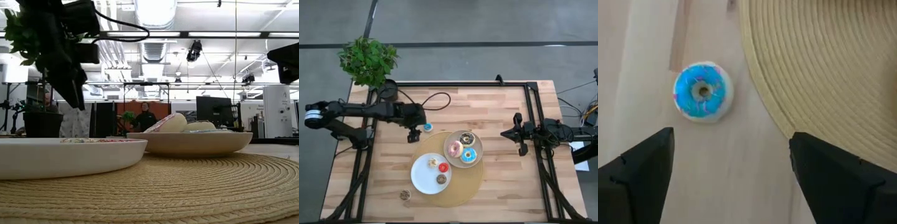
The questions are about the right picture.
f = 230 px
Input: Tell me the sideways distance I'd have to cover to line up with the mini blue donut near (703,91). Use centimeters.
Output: Left by 1.9 cm.
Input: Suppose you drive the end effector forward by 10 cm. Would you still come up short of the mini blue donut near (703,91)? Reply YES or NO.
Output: NO.
